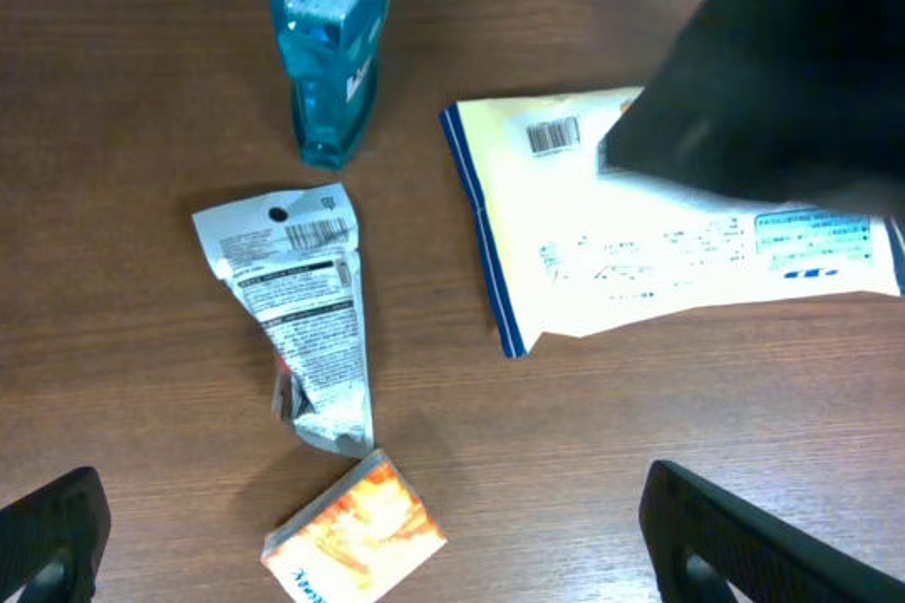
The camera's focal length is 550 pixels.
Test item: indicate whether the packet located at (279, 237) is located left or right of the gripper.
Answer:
Pretty sure it's left.
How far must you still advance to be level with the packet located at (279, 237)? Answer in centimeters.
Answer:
Estimated 18.1 centimeters.
